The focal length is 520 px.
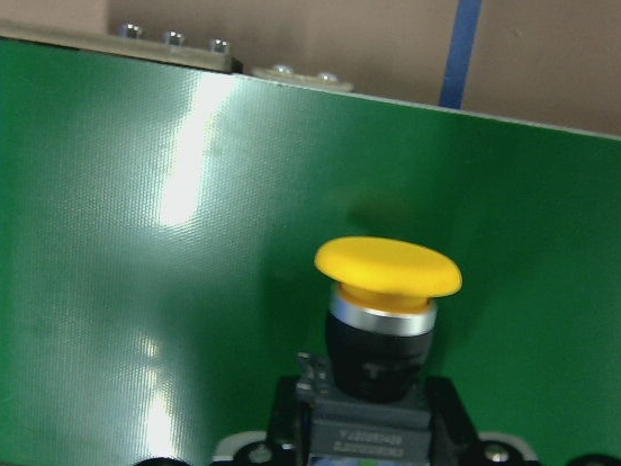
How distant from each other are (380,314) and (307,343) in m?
0.048

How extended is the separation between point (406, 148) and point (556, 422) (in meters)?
0.112

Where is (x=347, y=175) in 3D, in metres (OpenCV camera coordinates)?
(0.012, -0.019, 0.166)

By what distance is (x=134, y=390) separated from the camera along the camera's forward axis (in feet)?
0.612

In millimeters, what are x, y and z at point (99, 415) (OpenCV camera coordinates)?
(-74, 65, 189)

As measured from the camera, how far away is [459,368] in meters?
0.180

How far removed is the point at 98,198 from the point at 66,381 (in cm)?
6.7

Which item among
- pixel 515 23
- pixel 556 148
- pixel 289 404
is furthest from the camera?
pixel 515 23

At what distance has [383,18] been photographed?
0.217 m

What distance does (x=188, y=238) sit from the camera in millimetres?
174

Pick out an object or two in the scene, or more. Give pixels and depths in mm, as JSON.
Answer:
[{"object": "yellow button", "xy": [387, 268], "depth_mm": 140}]

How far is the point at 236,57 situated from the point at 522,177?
0.129m

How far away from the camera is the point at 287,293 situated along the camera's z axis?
0.176 m

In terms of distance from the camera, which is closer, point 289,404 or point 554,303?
point 289,404

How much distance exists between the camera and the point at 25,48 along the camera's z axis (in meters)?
0.161

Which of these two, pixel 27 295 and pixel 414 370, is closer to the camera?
pixel 414 370

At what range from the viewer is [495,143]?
16.1cm

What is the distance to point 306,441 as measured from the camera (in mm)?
141
